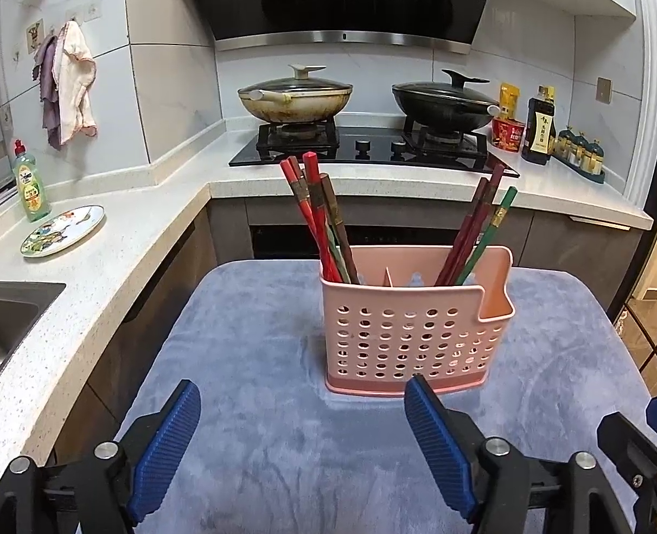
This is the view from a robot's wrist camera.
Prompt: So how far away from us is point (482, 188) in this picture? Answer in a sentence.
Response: It's about 276 millimetres away.

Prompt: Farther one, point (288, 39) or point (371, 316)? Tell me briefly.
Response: Probably point (288, 39).

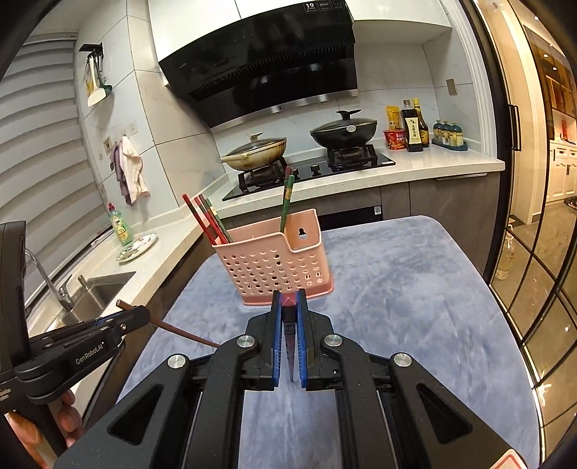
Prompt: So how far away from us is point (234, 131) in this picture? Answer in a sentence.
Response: It's about 1237 millimetres away.

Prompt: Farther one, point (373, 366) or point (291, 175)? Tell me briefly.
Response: Probably point (291, 175).

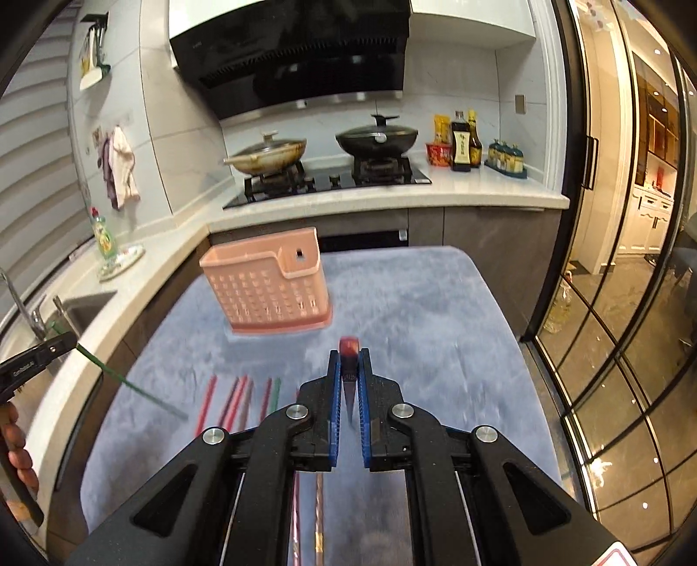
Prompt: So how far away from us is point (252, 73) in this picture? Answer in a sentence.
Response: It's about 814 millimetres away.

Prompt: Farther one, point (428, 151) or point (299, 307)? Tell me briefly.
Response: Probably point (428, 151).

